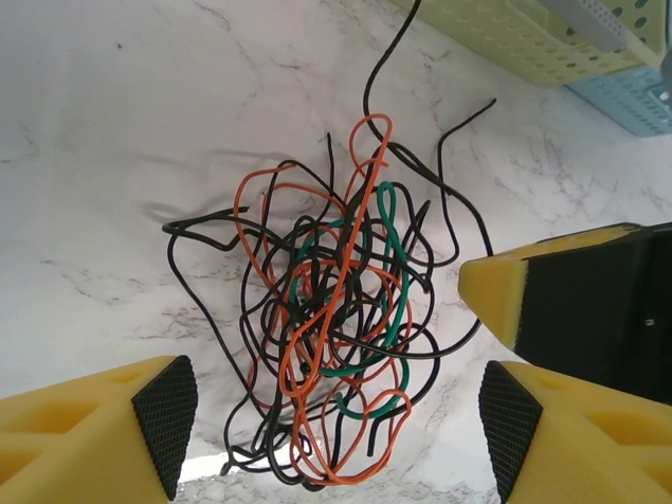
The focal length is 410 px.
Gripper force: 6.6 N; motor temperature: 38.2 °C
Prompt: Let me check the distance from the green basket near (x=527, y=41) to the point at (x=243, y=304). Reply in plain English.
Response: About 24.6 centimeters, straight-line.

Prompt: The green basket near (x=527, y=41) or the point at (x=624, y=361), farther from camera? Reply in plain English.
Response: The green basket near (x=527, y=41) is the more distant one.

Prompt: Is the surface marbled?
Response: Yes, the surface is pale with grey marble-like veins.

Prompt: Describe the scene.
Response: A tangled pile of black, orange-red and green wires lies on a white marbled surface. Yellow gripper fingers with dark textured pads reach in from the bottom corners, and another yellow and black part is at the right. Pale yellow-green and light blue plastic containers sit at the top right.

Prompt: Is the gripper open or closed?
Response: The gripper is open.

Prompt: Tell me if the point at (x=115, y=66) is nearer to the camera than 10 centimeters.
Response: Nope

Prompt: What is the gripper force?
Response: The gripper force is 6.6 N.

